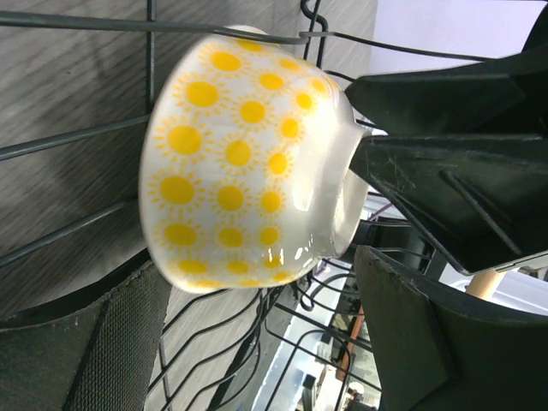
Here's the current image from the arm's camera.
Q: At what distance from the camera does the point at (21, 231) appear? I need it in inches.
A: 4.0
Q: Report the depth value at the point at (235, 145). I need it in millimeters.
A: 100
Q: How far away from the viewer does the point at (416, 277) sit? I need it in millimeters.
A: 101
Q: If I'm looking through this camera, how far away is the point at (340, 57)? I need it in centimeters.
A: 34.7
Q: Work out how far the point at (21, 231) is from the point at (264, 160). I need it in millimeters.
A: 77
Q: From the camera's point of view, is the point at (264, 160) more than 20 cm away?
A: no
